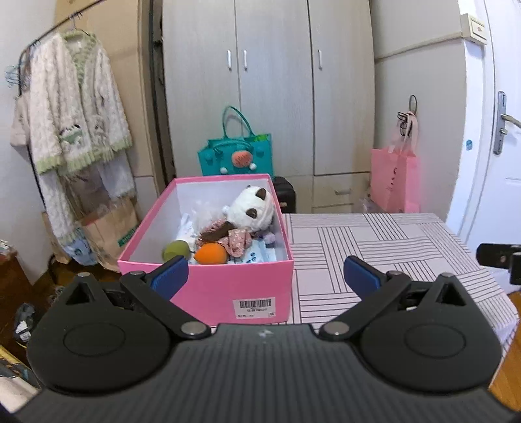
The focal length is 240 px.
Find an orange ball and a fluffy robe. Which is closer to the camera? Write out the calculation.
Orange ball: pixel (212, 254), depth ≈ 37.2 cm
Fluffy robe: pixel (72, 107), depth ≈ 73.1 cm
Depths: 37.2 < 73.1
Closer to the camera: orange ball
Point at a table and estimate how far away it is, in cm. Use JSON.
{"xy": [391, 247], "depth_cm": 43.3}
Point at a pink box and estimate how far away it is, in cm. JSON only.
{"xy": [208, 286], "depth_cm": 25.9}
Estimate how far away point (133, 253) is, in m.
0.29
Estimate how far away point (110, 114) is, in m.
0.97
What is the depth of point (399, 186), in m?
0.87
